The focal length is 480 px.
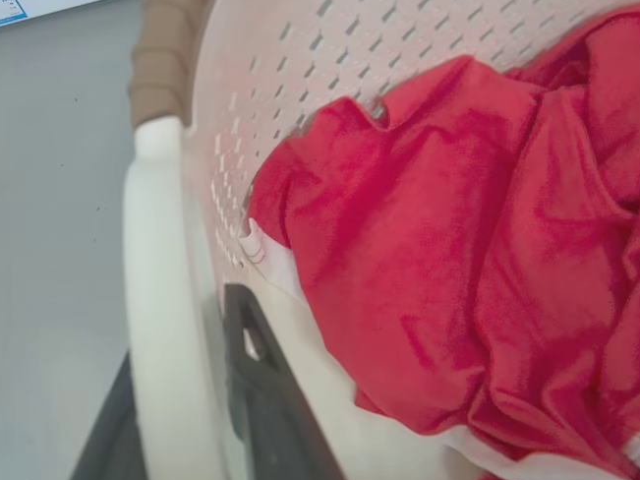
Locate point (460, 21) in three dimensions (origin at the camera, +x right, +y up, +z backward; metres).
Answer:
(0.051, 0.081, -0.188)

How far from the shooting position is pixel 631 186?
0.654 feet

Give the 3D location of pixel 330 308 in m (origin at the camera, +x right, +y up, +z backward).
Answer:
(0.004, -0.028, -0.202)

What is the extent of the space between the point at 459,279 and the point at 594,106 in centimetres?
8.5

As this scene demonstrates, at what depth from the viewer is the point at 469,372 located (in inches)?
7.61

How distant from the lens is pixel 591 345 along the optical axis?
0.648 ft

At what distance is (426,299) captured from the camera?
19.5 cm

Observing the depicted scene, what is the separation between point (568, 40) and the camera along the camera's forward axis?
0.693ft

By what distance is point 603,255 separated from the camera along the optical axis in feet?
0.650

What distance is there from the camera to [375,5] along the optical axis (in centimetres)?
16.6

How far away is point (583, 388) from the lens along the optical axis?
19.7cm

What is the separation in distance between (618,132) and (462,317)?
0.092 m

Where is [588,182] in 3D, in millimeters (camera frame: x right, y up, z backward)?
(96, 21, -197)

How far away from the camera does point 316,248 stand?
0.663 ft
